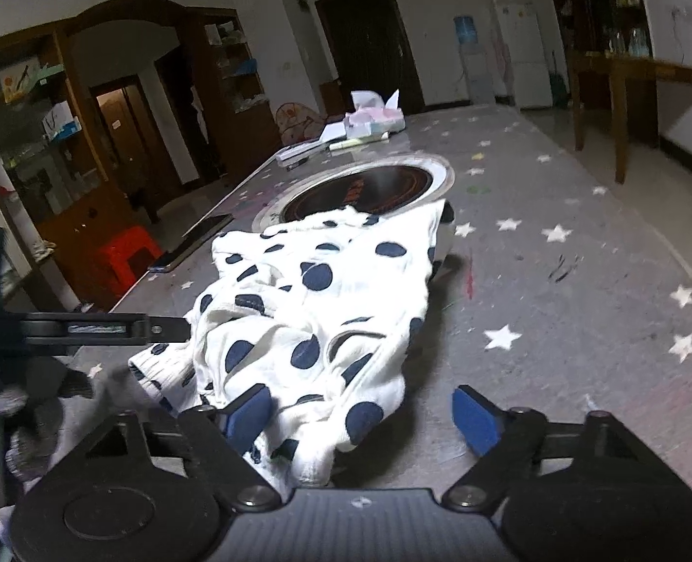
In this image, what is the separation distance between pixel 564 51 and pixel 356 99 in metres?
4.39

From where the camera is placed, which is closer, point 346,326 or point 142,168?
point 346,326

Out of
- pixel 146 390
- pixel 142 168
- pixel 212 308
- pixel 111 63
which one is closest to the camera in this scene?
pixel 212 308

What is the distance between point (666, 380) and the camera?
0.467ft

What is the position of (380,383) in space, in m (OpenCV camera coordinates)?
(0.015, 0.045, 0.156)

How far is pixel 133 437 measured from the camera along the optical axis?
0.216ft

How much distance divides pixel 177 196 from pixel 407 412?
527.2 cm

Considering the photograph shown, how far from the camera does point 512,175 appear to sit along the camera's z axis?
17.03 inches

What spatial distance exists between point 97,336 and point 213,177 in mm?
4880

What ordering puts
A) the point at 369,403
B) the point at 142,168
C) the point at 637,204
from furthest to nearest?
1. the point at 142,168
2. the point at 637,204
3. the point at 369,403

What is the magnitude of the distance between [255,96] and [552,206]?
4.32 m

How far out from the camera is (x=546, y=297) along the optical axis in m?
0.23

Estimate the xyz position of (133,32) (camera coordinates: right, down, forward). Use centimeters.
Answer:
(-261.9, -308.3, 305.7)

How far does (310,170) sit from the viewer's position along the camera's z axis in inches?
28.74

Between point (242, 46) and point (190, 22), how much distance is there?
2.805ft

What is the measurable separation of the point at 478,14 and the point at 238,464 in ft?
16.74

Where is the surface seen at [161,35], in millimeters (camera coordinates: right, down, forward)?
(-2452, -3262, 3469)

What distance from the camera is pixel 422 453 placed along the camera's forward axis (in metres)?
0.17

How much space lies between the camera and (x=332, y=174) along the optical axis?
65.4 cm

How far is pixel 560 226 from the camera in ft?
0.99

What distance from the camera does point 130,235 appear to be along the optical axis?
69.12 inches

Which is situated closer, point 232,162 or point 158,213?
point 232,162

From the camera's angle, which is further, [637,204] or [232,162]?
[232,162]
